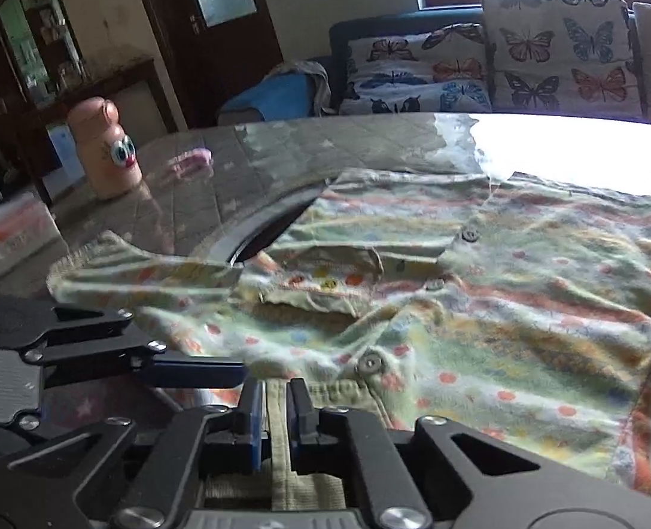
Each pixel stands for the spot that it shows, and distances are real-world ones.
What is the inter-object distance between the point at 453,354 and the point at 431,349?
0.047 feet

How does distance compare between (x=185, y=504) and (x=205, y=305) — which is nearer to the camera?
(x=185, y=504)

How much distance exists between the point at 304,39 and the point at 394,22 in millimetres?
545

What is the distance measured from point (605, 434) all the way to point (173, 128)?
3.222m

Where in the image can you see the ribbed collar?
(280, 441)

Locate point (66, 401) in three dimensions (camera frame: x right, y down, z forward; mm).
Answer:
(-191, 102, 281)

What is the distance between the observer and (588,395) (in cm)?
19.9

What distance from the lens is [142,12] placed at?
8.128 ft

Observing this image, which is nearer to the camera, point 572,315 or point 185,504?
point 185,504

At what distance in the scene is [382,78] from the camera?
5.617 ft

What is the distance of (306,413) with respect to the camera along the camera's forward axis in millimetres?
104

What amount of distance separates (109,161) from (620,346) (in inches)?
25.86

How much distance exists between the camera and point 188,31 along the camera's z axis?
8.935 ft

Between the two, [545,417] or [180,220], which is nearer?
[545,417]

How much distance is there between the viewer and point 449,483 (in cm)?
6.9

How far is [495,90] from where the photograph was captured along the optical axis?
1.601 m

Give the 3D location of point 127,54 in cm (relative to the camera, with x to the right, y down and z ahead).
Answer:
(-137.2, -153.5, 272.5)

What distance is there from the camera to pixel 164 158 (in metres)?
0.734
